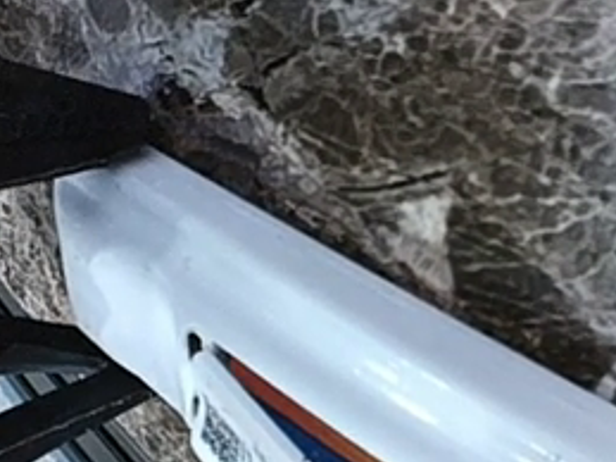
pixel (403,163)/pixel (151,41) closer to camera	Pixel (403,163)
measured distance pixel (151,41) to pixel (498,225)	79 millimeters
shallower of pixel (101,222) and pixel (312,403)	Pixel (312,403)
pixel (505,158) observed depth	99 millimeters
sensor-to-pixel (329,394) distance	110 millimeters
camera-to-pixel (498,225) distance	103 millimeters
